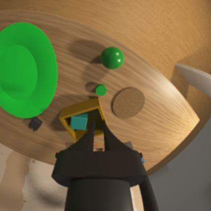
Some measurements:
(1) Need to know: does aligning with the cube at (79, 121) require a leftward move of the jaws? Write 1 for yes and 0 for no.
Solution: 1
(2) The cap at (100, 89): how far in front of the fingers, along the direction the hand points in centimeters? No need to be exact. Spell it out.
Solution: Eight centimetres.
(3) Looking at the image, how far left or right of the fingertips is the plate at (22, 70) in centimeters? No need to be exact. Spell it out.
Solution: Nineteen centimetres to the left.
(4) Gripper pointing at the cap at (100, 89) with under 1.4 centimetres of offset from its axis? Write 1 for yes and 0 for no.
Solution: 0
(5) Is the charger at (35, 124) less than 35 centimetres from the gripper's fingertips? Write 1 for yes and 0 for no.
Solution: 1
